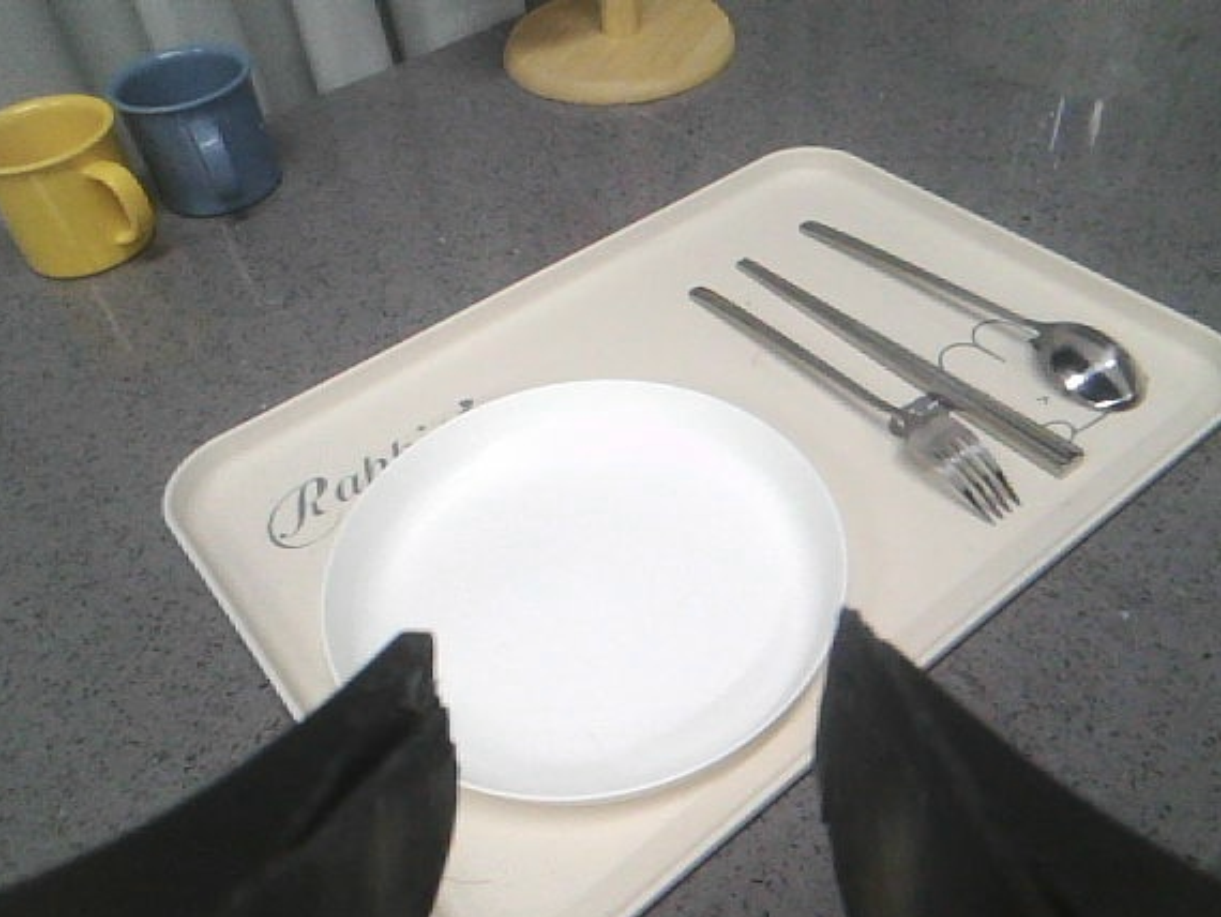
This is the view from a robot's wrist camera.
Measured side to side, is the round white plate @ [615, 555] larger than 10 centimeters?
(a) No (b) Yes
(b) Yes

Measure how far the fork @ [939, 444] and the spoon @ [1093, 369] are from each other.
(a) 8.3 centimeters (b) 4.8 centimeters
(a) 8.3 centimeters

